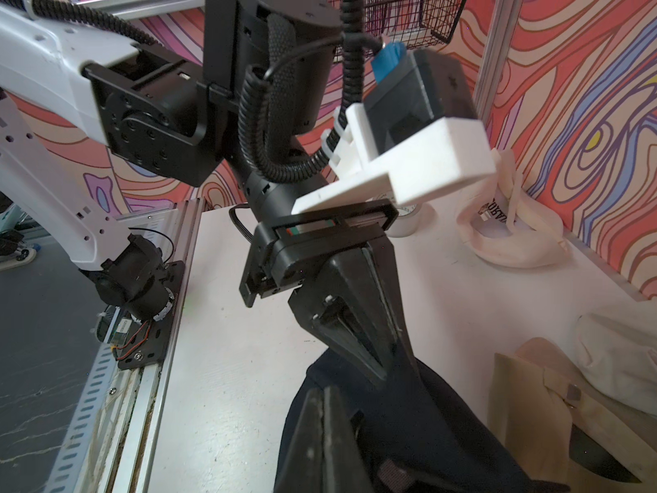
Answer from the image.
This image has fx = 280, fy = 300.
**Estimate the camera's range to point <26, 299>.**
21.5 inches.

**Which of point <344, 321> and point <140, 263> is at the greater distance from the camera?**
Point <140, 263>.

**how far away is point <36, 453> from the camera in this shot**
14.4 inches.

**Now determine: point <481, 232> or point <293, 201>, which is farther from the camera?**
Point <481, 232>.

**How far is point <26, 299> to point <36, 453>?**
12.7 inches.

**Depth reading at point <624, 20>?**
15.8 inches.

**Distance, point <624, 20> to point <481, 232>?**
13.2 inches.

